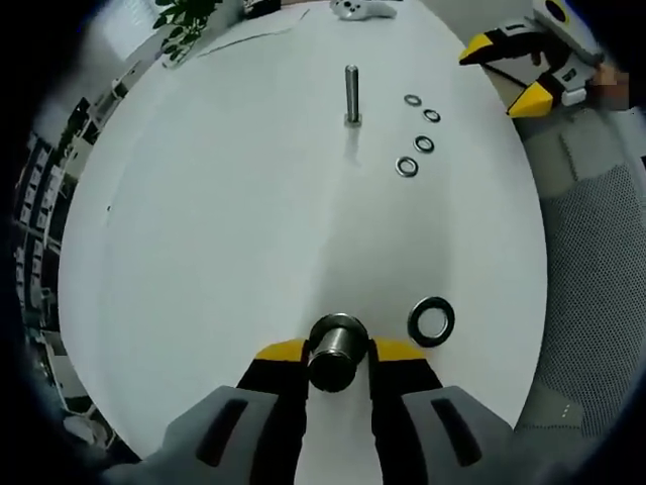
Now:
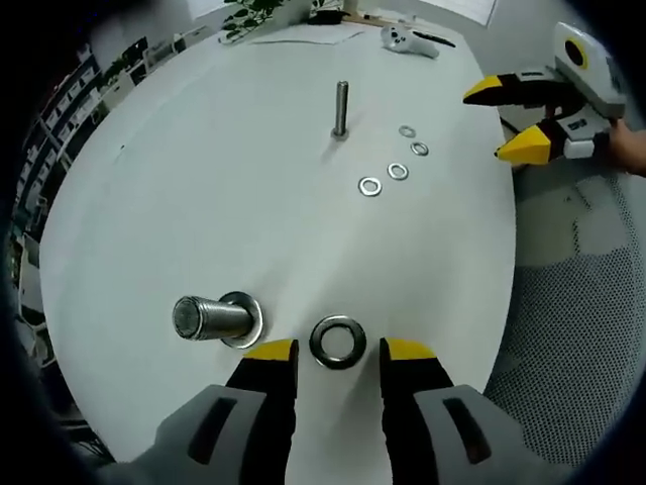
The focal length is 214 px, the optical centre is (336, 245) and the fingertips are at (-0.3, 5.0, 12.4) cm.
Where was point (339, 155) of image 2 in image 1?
[362, 142]
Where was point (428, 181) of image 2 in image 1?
[455, 147]
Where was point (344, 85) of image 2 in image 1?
[353, 70]
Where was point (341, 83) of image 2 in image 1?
[350, 68]
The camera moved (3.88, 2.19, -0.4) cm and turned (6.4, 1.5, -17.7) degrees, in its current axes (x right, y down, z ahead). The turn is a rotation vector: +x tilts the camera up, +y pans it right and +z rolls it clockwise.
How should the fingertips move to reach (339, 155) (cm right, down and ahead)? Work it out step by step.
Match in image 1: (362, 142)
Lens distortion: too large to triangulate
Depth ≈ 18.0 cm
Right of the camera ≈ 0.3 cm
Down from the camera ≈ -8.1 cm
From the fingertips = (right, down, depth) - fingertips = (0.3, -8.1, 18.0) - (-0.3, 5.0, 12.4) = (0.6, -13.1, 5.6) cm
Between the fingers? no
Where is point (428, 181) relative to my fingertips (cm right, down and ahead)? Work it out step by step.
Match in image 1: (455, 147)
Lens distortion: too large to triangulate
Depth ≈ 17.3 cm
Right of the camera ≈ 8.3 cm
Down from the camera ≈ -5.8 cm
From the fingertips = (right, down, depth) - fingertips = (8.3, -5.8, 17.3) - (-0.3, 5.0, 12.4) = (8.6, -10.8, 4.9) cm
Between the fingers? no
